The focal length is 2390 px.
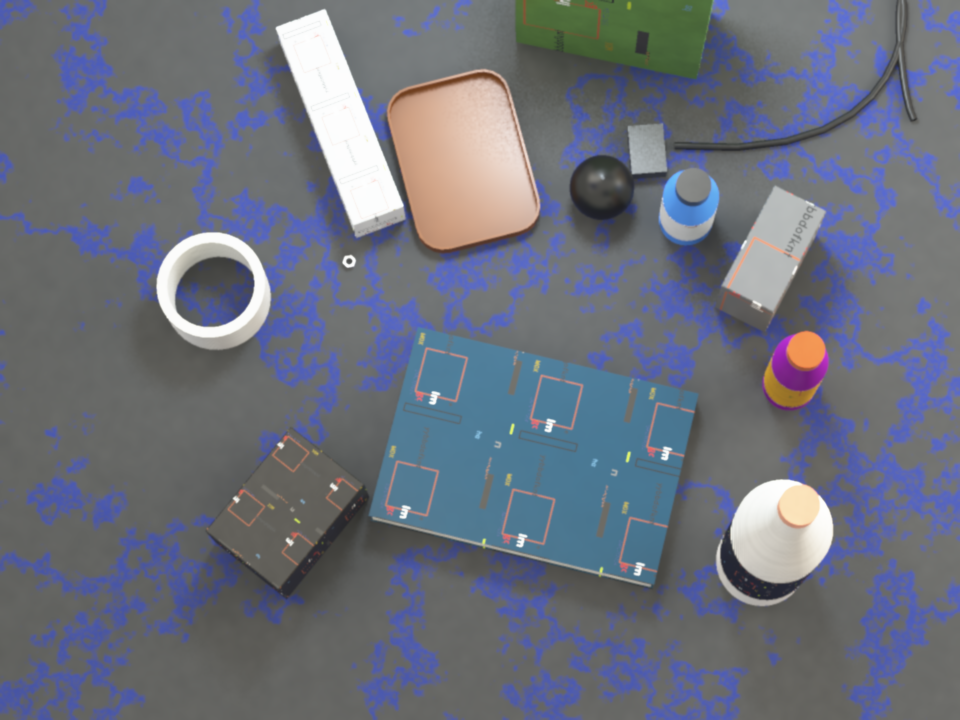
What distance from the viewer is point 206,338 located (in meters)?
2.043

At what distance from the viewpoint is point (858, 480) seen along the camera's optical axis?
2.048 metres

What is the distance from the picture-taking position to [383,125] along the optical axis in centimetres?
212.6

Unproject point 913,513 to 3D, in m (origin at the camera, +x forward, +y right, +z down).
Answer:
(2.040, 0.371, 0.131)

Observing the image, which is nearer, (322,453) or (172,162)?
(322,453)

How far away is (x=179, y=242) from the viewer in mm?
2106

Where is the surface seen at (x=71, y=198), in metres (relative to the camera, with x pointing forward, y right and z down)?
(2.117, -0.362, -0.143)

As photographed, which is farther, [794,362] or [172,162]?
[172,162]

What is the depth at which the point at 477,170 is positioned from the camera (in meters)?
2.112

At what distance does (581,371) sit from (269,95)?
380 millimetres

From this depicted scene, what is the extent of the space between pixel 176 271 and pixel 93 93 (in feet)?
0.631

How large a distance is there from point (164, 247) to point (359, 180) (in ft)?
0.609

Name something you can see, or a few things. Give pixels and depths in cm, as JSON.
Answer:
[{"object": "box", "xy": [341, 123], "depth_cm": 208.4}, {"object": "block", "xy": [647, 151], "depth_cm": 209.9}]

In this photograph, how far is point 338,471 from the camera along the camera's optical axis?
1991mm

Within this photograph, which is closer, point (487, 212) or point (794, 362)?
point (794, 362)

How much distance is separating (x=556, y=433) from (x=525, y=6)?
0.367 m

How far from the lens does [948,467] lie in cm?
204.8

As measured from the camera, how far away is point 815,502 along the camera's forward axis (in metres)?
1.740
